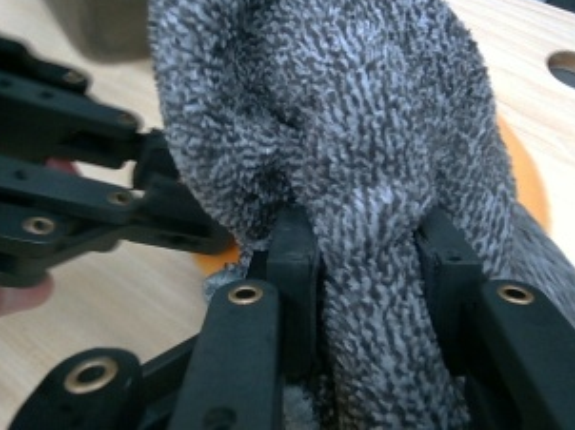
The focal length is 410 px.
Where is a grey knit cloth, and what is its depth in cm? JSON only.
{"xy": [326, 99], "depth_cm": 7.8}
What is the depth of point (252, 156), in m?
0.08
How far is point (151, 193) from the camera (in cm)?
12.7
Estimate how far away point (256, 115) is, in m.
0.08
